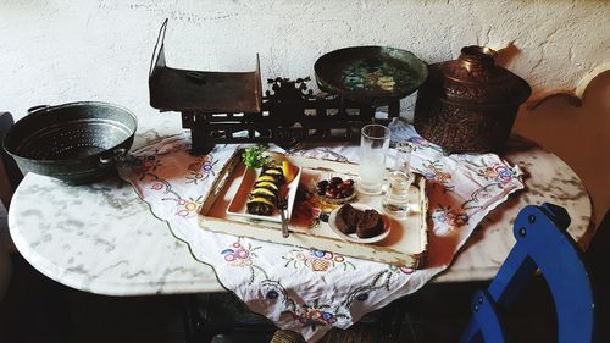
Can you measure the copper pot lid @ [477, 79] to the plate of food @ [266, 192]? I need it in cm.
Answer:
Just about 52.0 centimeters.
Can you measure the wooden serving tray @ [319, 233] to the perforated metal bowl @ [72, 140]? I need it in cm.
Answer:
Just about 61.9 centimeters.
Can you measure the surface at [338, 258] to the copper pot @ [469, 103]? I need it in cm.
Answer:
Just about 46.4 centimeters.
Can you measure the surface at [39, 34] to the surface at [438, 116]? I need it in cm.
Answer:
Just about 97.1 centimeters.
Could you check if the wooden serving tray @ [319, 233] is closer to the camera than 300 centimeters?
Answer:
yes
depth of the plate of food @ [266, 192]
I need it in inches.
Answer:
It's roughly 50.9 inches from the lens.
